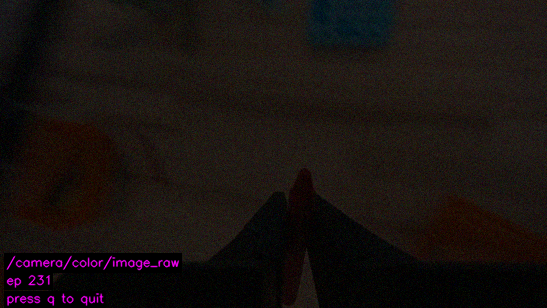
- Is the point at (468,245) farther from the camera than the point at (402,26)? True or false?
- False.
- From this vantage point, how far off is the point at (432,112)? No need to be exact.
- About 0.33 m.
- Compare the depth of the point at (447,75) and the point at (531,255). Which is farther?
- The point at (447,75).
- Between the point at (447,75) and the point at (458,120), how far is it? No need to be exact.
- About 0.06 m.
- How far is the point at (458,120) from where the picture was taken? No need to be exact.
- About 0.32 m.
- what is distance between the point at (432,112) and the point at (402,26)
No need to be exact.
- About 0.12 m.
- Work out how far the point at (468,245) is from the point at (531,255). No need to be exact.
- About 0.05 m.
